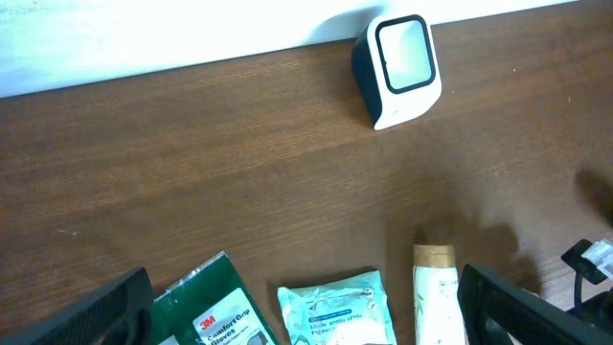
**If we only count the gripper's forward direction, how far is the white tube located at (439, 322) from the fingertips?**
17.3 centimeters

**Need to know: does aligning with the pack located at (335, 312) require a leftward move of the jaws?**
nope

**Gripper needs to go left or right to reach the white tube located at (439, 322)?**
right

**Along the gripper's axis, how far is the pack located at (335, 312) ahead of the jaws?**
16.7 centimeters

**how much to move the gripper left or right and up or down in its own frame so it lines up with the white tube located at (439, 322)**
15.2 centimeters right; 23.9 centimeters down

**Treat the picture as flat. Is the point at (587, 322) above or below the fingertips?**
below

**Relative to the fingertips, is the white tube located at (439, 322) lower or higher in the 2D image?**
lower

